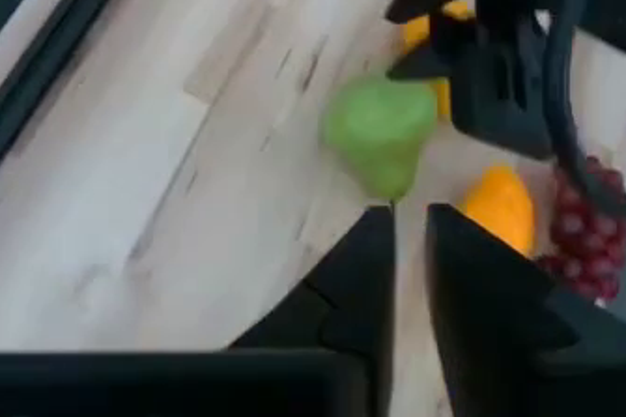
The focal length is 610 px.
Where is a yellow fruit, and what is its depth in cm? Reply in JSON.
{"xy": [499, 206], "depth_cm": 40.6}
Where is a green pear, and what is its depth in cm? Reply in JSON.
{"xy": [382, 111], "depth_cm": 39.0}
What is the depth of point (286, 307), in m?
0.069
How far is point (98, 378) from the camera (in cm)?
3.5
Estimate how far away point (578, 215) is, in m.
0.436
